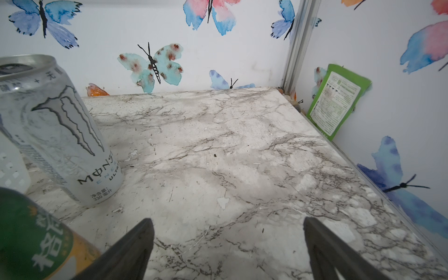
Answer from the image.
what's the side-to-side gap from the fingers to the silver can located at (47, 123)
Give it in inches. Approximately 6 inches left.
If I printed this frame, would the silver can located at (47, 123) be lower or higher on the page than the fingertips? In the frame, the silver can located at (47, 123) appears higher than the fingertips.
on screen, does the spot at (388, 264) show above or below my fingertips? The spot at (388, 264) appears below the fingertips in the picture.
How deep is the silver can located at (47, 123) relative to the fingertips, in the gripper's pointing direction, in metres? Approximately 0.05 metres.
